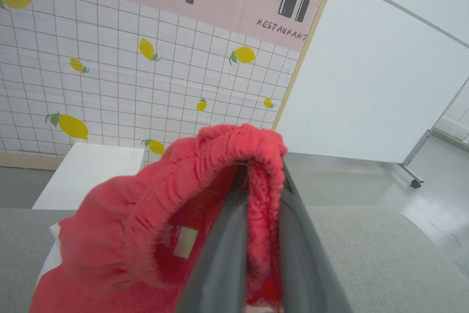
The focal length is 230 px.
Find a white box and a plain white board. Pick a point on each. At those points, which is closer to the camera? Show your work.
White box: at (85, 170), depth ≈ 62.0 cm
Plain white board: at (373, 79), depth ≈ 95.6 cm
Compare the depths: 62.0 < 95.6
Closer: white box
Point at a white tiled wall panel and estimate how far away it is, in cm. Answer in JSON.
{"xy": [99, 79], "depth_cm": 60.5}
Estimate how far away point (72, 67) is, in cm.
57.2
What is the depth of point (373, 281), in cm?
37.3
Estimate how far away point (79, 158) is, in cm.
65.2
